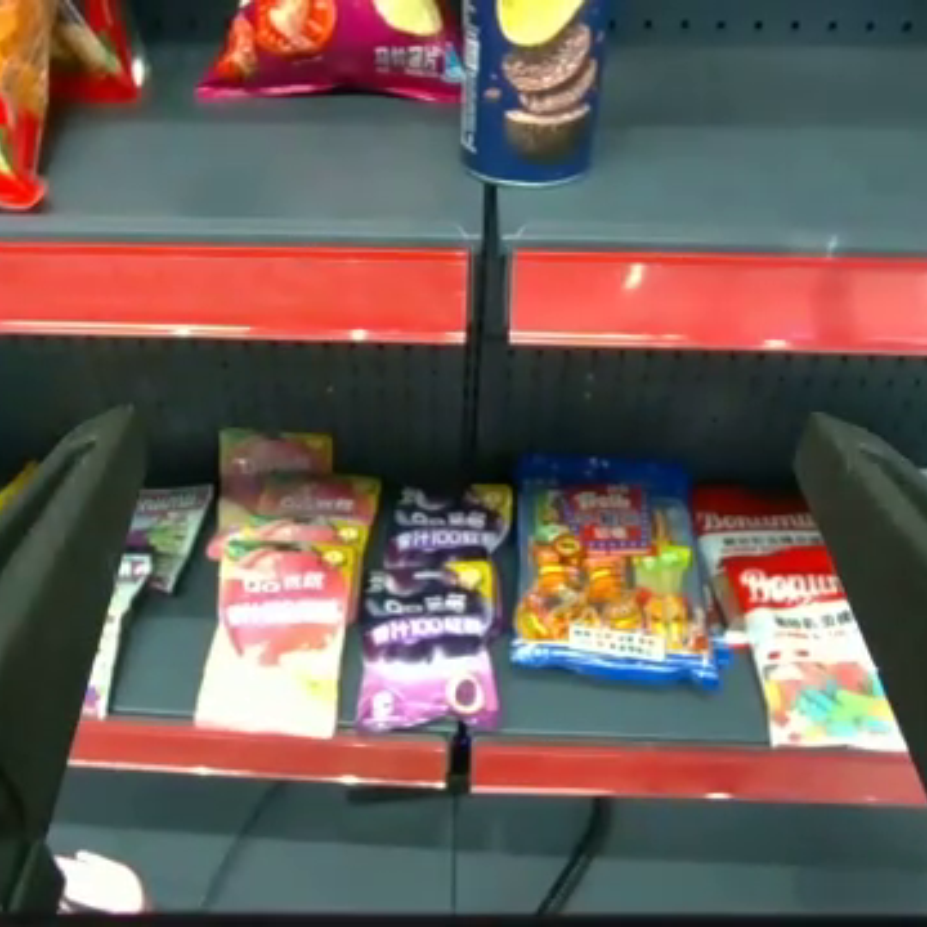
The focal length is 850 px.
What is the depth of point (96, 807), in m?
0.976
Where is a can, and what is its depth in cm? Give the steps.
Pixel: (531, 55)
Opposite edges: (465, 90), (599, 93)
Span in pixels = √((599 - 465)² + (93 - 90)²) = 134 px
Real span ≈ 6.2 cm
Distance from the camera = focal length × real span / span in pixels = 850 × 6.2 / 134 = 39.3 cm
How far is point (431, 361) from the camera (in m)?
0.775
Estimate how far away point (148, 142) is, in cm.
46.0
